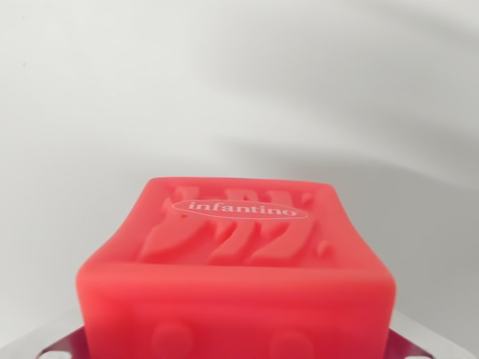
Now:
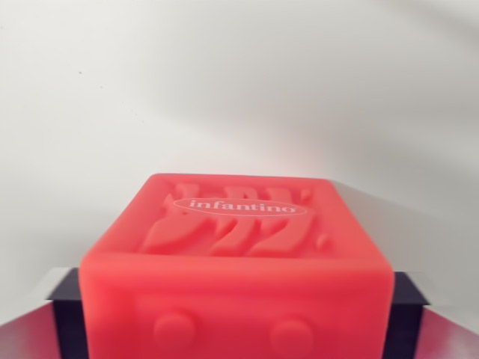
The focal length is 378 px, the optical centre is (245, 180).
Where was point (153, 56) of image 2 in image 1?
[187, 93]
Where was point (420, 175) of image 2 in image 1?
[355, 155]
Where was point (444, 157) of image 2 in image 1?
[368, 143]
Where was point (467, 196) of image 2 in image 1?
[386, 166]
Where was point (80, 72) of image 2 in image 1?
[144, 105]
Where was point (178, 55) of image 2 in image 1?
[202, 92]
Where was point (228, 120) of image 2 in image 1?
[234, 128]
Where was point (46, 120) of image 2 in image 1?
[124, 135]
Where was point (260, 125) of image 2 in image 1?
[254, 130]
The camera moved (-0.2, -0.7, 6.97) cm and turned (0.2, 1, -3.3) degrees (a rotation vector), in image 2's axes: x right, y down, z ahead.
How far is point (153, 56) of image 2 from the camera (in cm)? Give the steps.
Same point in image 1: (187, 93)
Lens distortion: small
Corrected for the turn = (187, 93) rotated by (-0.2, -1, 3.3) degrees = (185, 91)
Disparity in y = 91 - 56 = 35 px
Pixels from centre = 91 - 180 = -89 px
Depth = (focal length · move down - pixels from centre · move ahead) / disparity = (378 · (-0.7) - (-89) · 6.97) / 35 = (-264.6 - (-620.33)) / 35 = 355.73 / 35 = 10.2 cm
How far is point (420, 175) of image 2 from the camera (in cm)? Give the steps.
Same point in image 1: (355, 155)
Lens distortion: small
Corrected for the turn = (355, 155) rotated by (-0.2, -1, 3.3) degrees = (349, 163)
Disparity in x = 349 - 420 = -71 px
Pixels from centre = 349 - 245 = 104 px
Depth = (focal length · move right - pixels from centre · move ahead) / disparity = (378 · (-0.2) - 104 · 6.97) / (-71) = (-75.6 - 724.88) / (-71) = -800.48 / (-71) = 11.3 cm
